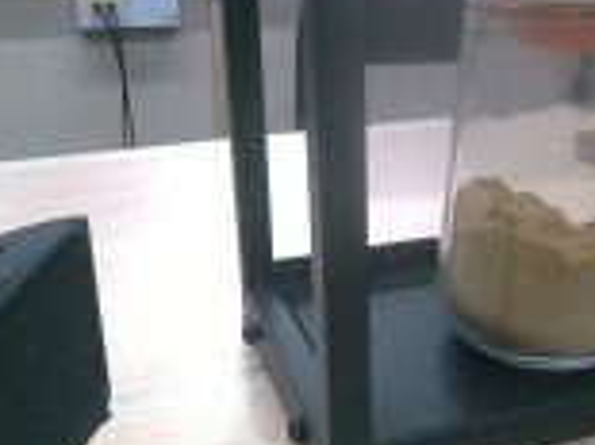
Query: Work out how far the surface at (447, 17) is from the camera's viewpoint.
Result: roughly 1.142 meters
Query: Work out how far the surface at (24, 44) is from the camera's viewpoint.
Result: roughly 1.587 meters
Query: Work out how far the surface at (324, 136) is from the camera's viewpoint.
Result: roughly 0.195 meters
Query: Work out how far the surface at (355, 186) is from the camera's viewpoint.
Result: roughly 0.201 meters
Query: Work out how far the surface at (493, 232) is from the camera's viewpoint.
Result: roughly 0.260 meters
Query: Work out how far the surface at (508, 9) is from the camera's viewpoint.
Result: roughly 0.243 meters
